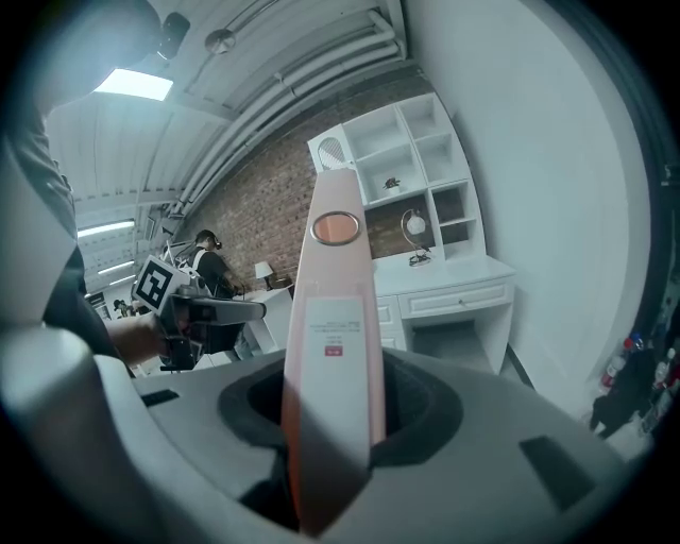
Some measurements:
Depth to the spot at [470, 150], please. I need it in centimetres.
The spot at [470, 150] sits about 84.1 centimetres away.
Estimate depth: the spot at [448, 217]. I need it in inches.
44.0 inches from the camera.
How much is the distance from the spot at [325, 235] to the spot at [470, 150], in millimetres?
About 1516 millimetres, straight-line.
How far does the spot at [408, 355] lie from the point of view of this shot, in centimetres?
Maybe 8.2 centimetres.
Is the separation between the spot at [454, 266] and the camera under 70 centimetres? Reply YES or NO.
NO
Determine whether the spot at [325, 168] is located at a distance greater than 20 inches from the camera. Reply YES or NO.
YES
